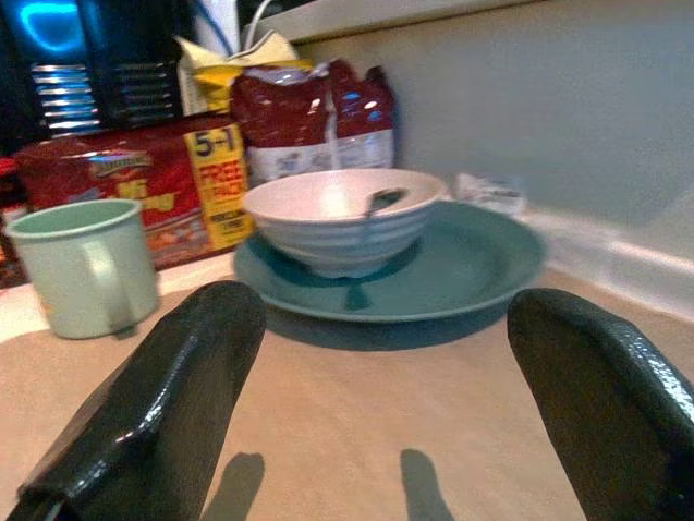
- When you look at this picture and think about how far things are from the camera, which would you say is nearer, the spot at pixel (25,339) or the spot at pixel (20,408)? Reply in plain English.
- Pretty sure it's the spot at pixel (20,408).
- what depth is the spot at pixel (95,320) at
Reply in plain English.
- Close to 0.298 m.
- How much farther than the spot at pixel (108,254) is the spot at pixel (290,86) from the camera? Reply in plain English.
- Looks like 0.137 m.
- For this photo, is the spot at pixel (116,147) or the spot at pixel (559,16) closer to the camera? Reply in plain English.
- The spot at pixel (559,16), by the look of it.
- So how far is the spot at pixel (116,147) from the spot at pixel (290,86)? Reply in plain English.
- Approximately 0.165 m.
